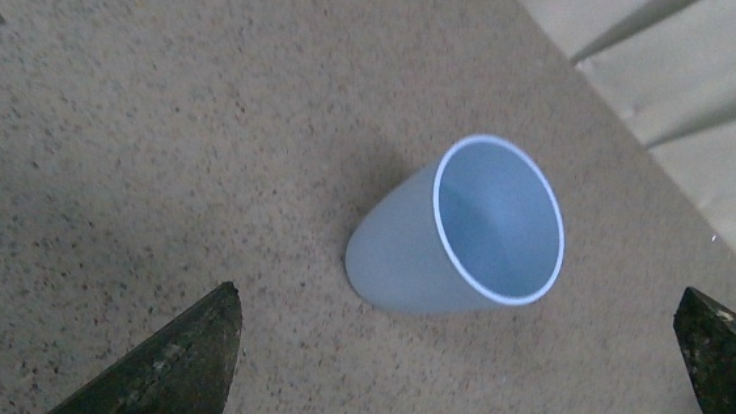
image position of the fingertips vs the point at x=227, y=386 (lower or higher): higher
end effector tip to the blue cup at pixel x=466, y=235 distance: 19.5cm
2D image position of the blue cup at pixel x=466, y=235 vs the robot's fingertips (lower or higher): higher
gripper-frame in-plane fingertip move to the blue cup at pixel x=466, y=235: right: 2.4cm, down: 9.4cm
